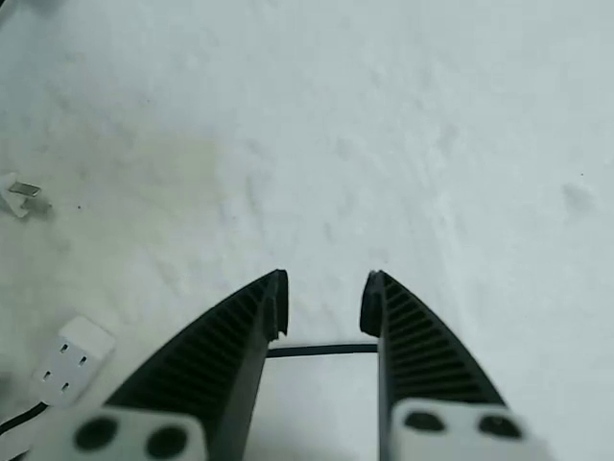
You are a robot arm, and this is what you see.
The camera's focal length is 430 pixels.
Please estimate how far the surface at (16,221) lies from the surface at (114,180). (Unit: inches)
2.5 inches
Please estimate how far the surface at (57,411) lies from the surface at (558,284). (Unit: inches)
12.3 inches
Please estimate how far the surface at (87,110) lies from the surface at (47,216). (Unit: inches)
2.6 inches
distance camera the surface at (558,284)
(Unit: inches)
9.0 inches
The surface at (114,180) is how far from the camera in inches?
9.3 inches
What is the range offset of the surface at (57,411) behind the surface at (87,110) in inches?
2.2 inches
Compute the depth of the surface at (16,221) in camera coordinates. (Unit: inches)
9.7 inches
